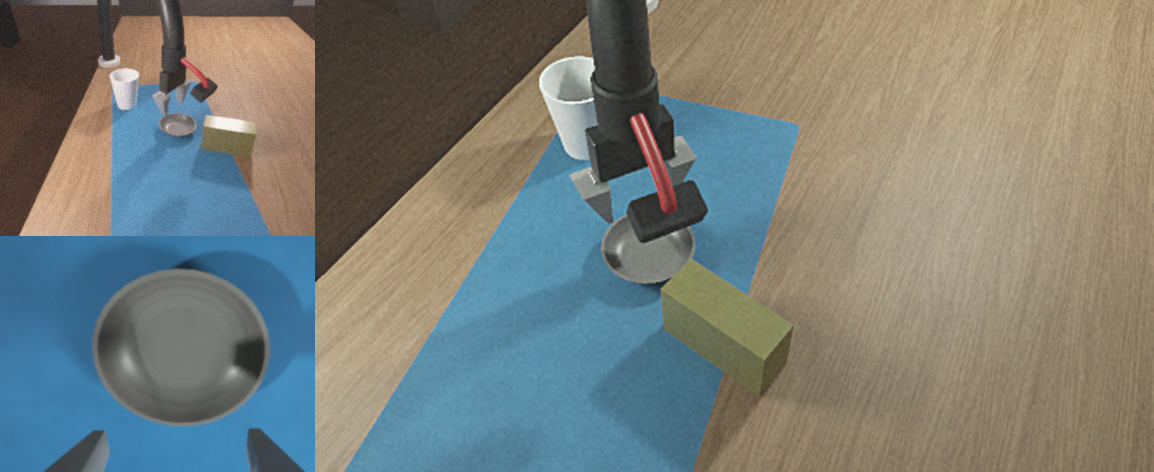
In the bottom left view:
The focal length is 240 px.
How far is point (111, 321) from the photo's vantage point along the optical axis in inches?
5.75

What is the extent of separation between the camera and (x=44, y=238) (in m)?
0.146

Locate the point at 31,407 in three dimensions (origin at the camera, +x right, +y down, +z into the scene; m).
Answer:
(-0.094, 0.040, 0.207)

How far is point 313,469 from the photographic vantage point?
0.677ft

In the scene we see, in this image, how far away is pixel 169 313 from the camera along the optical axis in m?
0.152

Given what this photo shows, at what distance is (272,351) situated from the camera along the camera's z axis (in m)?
0.158

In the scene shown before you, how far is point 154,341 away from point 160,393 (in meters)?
0.039

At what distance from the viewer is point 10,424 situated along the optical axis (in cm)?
21.8

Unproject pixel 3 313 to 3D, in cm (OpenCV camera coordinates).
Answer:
(-9.6, -2.6, 17.2)

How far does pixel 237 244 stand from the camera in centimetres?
13.1

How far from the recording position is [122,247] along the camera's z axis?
14.1 centimetres

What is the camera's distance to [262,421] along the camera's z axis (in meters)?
0.188

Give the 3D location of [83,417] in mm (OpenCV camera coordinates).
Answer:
(-56, 49, 206)
